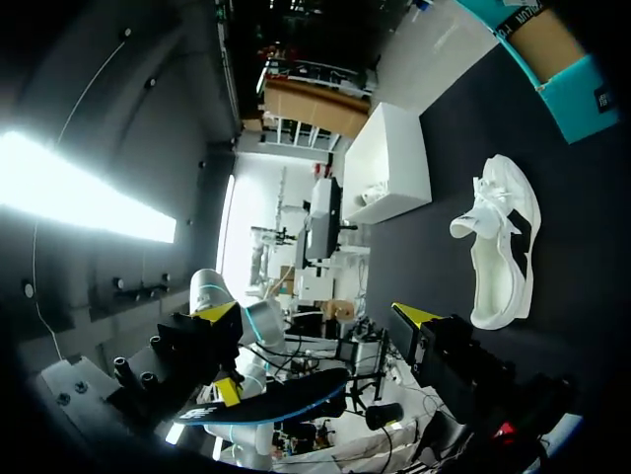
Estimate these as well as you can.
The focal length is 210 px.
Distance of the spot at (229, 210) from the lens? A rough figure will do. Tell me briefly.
The camera sees the spot at (229, 210) at a depth of 456 cm.
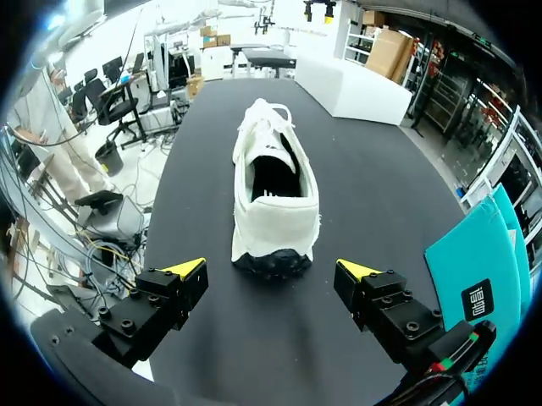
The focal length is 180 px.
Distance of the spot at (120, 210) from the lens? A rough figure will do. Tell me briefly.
The camera sees the spot at (120, 210) at a depth of 68 cm.
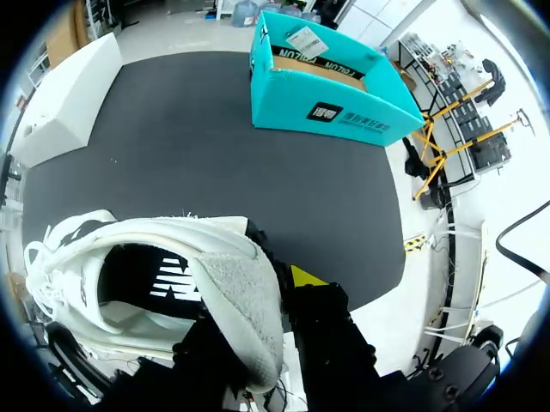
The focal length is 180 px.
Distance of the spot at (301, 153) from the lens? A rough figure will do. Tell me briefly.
The camera sees the spot at (301, 153) at a depth of 36 cm.
